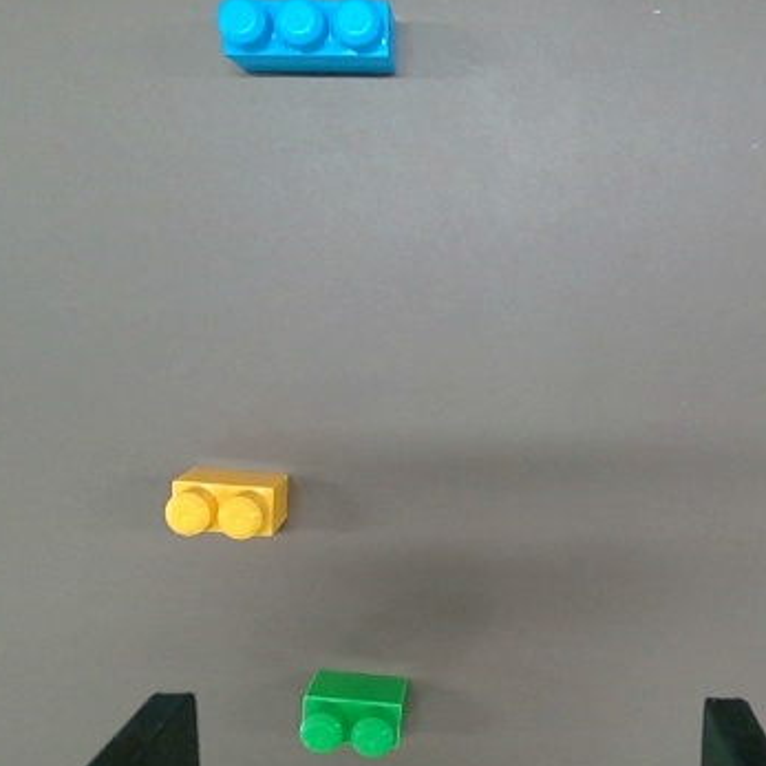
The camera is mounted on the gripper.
Input: narrower than 0.2 metres, the green brick @ 356,709? Reply YES or NO.
Output: YES
Input: Hey, which is nearer the camera, the blue brick @ 305,36 or the green brick @ 356,709?
Output: the blue brick
Input: depth of the yellow block @ 230,504
Output: 0.508 metres
